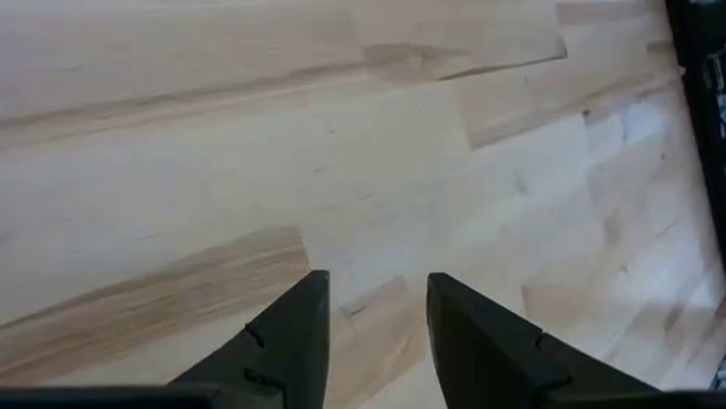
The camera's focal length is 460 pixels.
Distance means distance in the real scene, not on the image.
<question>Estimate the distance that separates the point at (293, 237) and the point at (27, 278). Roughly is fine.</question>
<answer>Straight line: 9 cm.</answer>
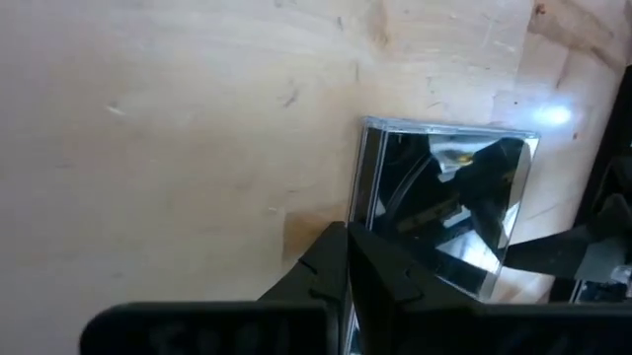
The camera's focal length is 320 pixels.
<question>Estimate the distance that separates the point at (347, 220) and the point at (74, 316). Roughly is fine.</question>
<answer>Straight line: 8 cm.</answer>
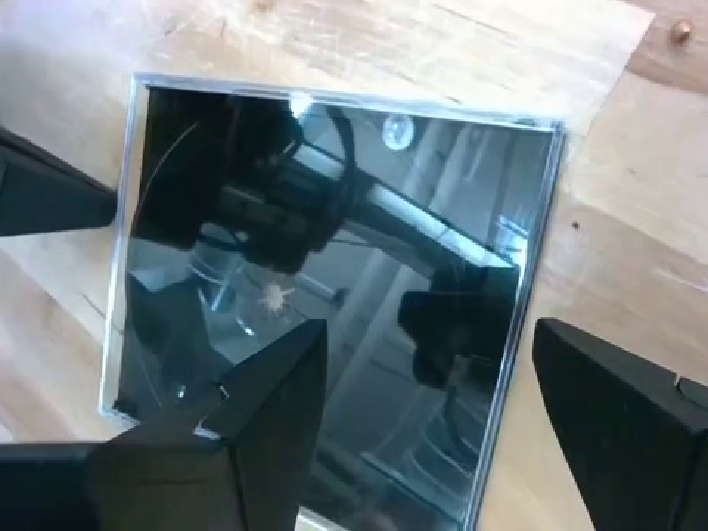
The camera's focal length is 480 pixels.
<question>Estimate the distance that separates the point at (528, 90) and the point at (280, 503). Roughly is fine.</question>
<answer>Straight line: 10 cm.</answer>
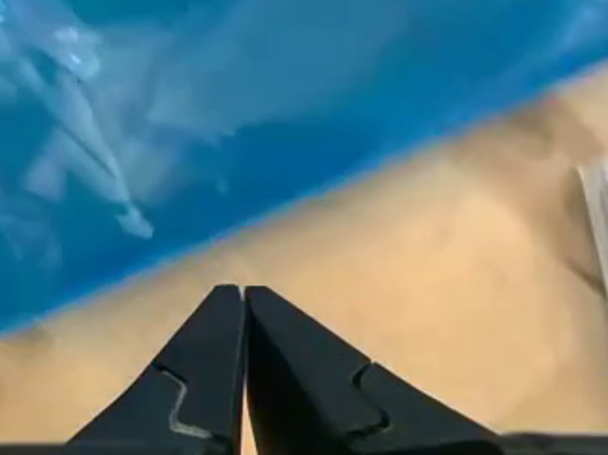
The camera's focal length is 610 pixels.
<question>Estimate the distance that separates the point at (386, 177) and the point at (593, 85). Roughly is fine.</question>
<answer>Straight line: 4 cm.</answer>
